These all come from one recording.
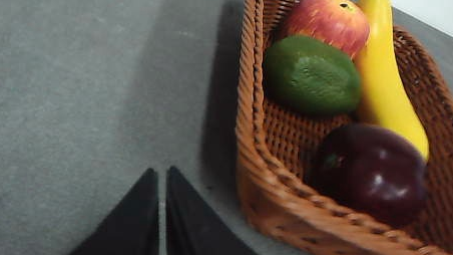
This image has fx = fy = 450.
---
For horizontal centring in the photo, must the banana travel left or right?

left

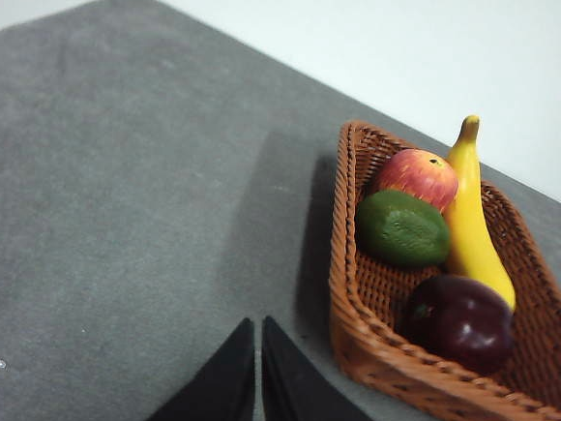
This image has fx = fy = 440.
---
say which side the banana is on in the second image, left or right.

right

